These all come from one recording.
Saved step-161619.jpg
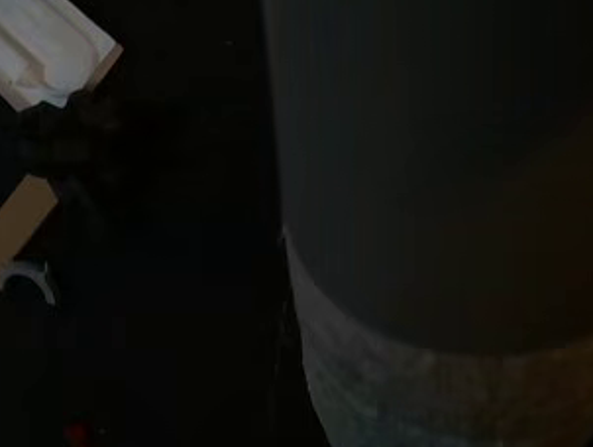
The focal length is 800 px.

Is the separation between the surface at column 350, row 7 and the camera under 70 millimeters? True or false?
true

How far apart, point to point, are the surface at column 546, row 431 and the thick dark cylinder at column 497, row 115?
26 millimeters

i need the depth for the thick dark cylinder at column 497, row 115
50 millimeters

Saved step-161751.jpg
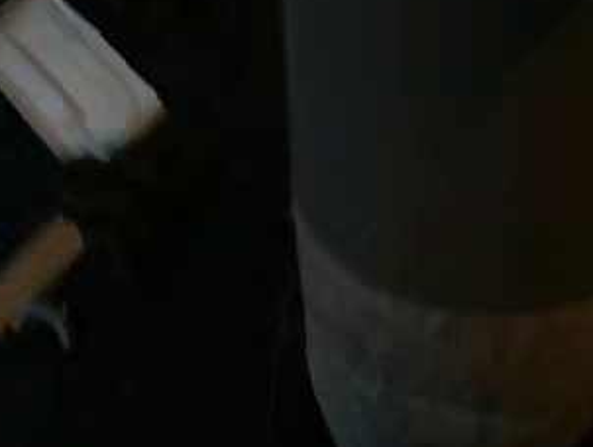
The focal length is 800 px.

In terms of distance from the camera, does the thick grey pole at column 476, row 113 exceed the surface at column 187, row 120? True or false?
false

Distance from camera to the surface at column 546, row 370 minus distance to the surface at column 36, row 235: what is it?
-665 millimeters

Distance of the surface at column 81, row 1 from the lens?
727 millimeters

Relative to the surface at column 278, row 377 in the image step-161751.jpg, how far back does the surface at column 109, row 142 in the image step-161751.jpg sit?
620 millimeters

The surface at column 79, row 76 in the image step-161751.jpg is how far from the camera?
718 millimeters

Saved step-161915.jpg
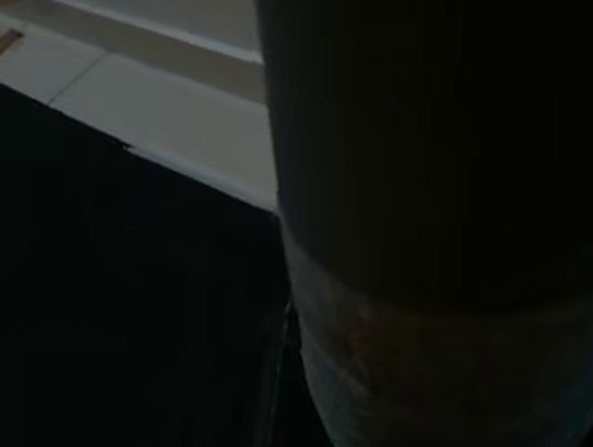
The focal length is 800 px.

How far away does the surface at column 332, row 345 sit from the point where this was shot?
61 millimeters

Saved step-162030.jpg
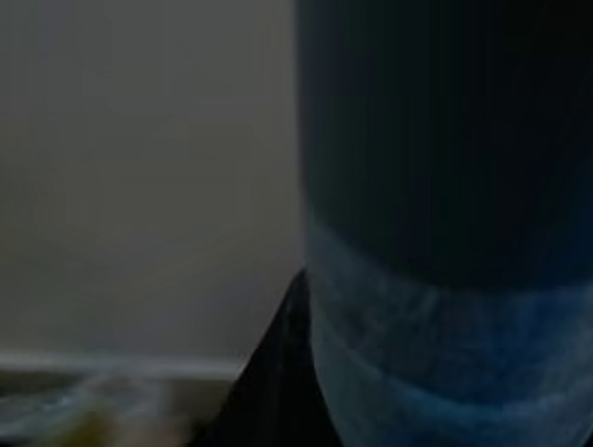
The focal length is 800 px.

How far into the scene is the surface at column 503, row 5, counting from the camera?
46 millimeters

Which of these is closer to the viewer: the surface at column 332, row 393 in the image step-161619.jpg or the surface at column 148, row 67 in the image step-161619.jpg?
the surface at column 332, row 393 in the image step-161619.jpg

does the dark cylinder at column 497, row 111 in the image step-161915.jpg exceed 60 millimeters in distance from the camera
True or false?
false

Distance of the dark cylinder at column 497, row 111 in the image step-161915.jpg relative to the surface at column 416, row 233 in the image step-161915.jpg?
11 millimeters

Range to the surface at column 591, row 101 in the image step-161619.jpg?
47 millimeters

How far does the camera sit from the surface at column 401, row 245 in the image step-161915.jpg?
54 millimeters

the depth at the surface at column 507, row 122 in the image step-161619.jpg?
50 millimeters

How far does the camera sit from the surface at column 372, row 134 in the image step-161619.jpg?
55 millimeters

